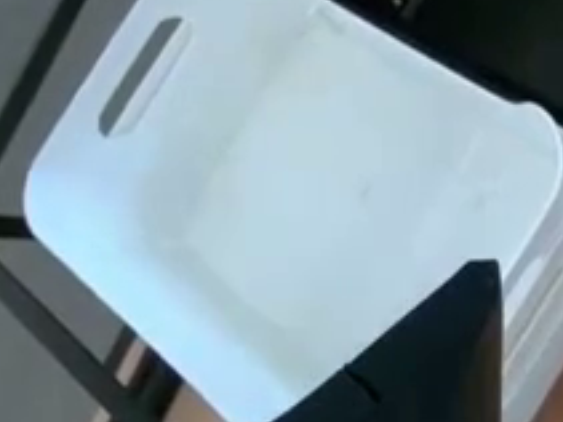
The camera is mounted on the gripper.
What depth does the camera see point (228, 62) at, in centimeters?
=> Roughly 38.8cm.
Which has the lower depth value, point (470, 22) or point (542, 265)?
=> I'd say point (542, 265).
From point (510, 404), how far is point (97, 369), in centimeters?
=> 14.7cm or so.
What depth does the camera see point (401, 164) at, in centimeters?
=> It's 36.7cm away.
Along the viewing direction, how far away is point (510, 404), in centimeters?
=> Estimated at 31.3cm.
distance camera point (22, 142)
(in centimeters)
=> Its depth is about 201.9cm.
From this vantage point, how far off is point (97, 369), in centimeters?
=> Roughly 33.4cm from the viewpoint.
